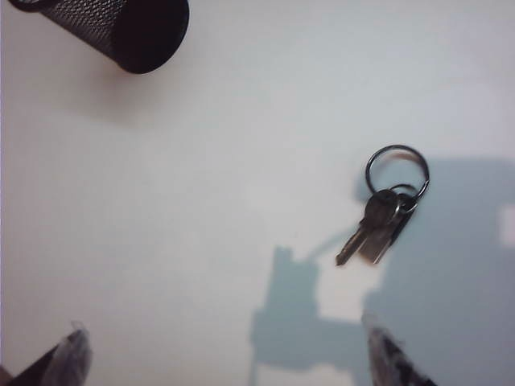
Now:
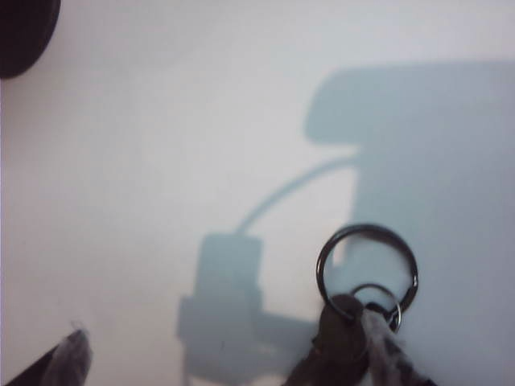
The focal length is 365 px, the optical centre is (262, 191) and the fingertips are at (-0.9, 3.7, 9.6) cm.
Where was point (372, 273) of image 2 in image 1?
[402, 177]
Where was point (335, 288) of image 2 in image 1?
[378, 185]
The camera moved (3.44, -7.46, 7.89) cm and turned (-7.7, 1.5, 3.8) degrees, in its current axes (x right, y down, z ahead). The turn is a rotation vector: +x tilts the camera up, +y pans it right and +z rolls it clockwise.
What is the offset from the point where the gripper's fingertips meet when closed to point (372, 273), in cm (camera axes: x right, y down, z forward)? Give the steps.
In image 1: (402, 177)
Lens distortion: small
Without the rotation = (402, 177) rotated by (7.7, -1.5, -3.8) degrees = (390, 119)
Parallax in y = 119 - 273 = -154 px
Pixels from centre = 119 - 191 = -72 px
Depth = (focal length * move down - pixels from centre * move ahead) / parallax = (365 * (-7.46) - (-72) * 7.89) / (-154) = (-2722.9 - (-568.08)) / (-154) = -2154.82 / (-154) = 14.0 cm
Right of the camera = (x - centre x) * depth / focal length = (372 - 262) * 14.0 / 365 = 4.2 cm
Down from the camera = (y - centre y) * depth / focal length = (273 - 191) * 14.0 / 365 = 3.1 cm
From the fingertips = (right, down, depth) - fingertips = (4.2, 3.1, 14.0) - (-0.9, 3.7, 9.6) = (5.1, -0.6, 4.4) cm
Between the fingers? no
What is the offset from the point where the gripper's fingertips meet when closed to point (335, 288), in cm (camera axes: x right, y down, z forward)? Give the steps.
In image 1: (378, 185)
Lens distortion: small
Without the rotation = (378, 185) rotated by (7.7, -1.5, -3.8) degrees = (367, 128)
Parallax in y = 128 - 288 = -160 px
Pixels from centre = 128 - 191 = -63 px
Depth = (focal length * move down - pixels from centre * move ahead) / parallax = (365 * (-7.46) - (-63) * 7.89) / (-160) = (-2722.9 - (-497.07)) / (-160) = -2225.83 / (-160) = 13.9 cm
Right of the camera = (x - centre x) * depth / focal length = (335 - 262) * 13.9 / 365 = 2.8 cm
Down from the camera = (y - centre y) * depth / focal length = (288 - 191) * 13.9 / 365 = 3.7 cm
From the fingertips = (right, down, depth) - fingertips = (2.8, 3.7, 13.9) - (-0.9, 3.7, 9.6) = (3.7, 0.0, 4.3) cm
Between the fingers? no
